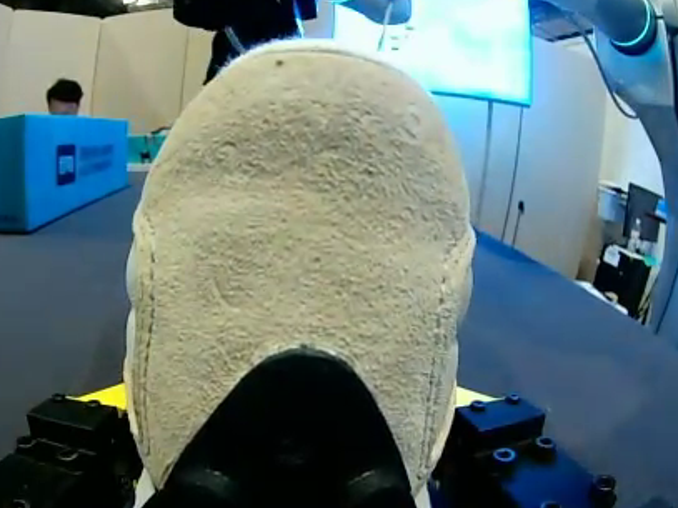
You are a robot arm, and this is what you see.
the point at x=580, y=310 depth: 28.0 cm
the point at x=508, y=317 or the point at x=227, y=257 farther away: The point at x=508, y=317
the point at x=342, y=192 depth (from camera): 6.4 cm
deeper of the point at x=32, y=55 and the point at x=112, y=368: The point at x=32, y=55
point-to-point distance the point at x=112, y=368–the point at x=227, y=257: 13.0 cm
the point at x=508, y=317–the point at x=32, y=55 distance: 285.2 cm
